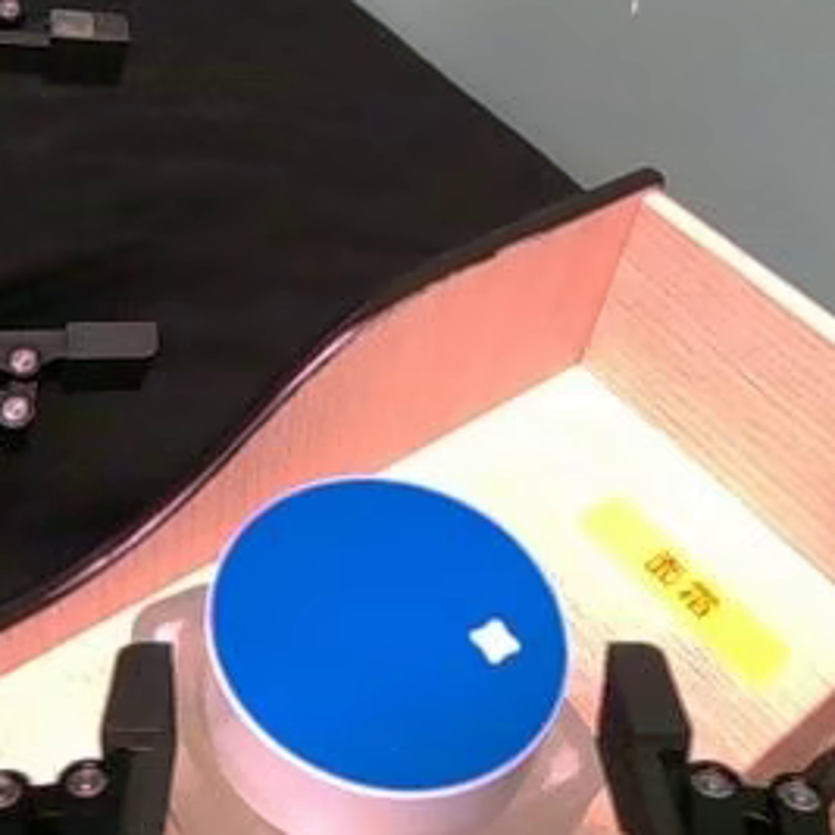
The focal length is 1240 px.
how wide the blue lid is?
Roughly 4.5 cm

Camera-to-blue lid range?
Roughly 15.5 cm

